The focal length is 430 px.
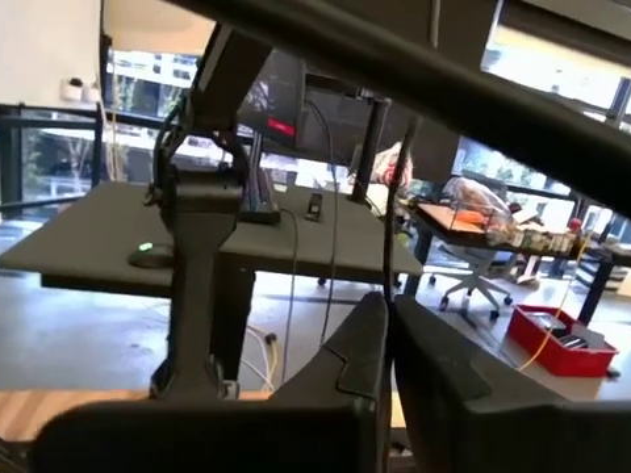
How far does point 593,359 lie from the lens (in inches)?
95.80

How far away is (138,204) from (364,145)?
66.0cm

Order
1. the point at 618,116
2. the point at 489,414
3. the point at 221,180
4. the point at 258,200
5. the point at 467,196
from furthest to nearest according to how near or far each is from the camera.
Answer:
the point at 618,116 > the point at 467,196 > the point at 258,200 > the point at 221,180 > the point at 489,414

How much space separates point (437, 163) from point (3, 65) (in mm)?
2775

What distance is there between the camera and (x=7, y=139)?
2.645 m

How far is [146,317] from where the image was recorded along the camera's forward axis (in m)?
2.300

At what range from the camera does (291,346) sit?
230.0cm

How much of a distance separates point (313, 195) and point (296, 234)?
0.274 meters

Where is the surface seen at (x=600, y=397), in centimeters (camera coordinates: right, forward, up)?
(164.8, 231.3, -93.3)

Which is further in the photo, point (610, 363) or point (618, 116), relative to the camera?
point (618, 116)

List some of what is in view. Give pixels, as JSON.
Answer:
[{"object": "wire", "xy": [388, 292]}]

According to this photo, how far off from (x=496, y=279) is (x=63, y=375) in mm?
3015

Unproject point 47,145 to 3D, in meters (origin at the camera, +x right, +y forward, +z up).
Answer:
(-1.684, 2.811, 0.579)

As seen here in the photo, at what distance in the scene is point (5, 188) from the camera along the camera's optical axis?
273.1 cm

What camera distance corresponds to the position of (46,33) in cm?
234.2

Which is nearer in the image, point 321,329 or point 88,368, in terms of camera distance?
point 88,368

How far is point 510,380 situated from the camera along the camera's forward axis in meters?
0.060

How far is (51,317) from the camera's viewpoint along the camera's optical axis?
2145 millimetres
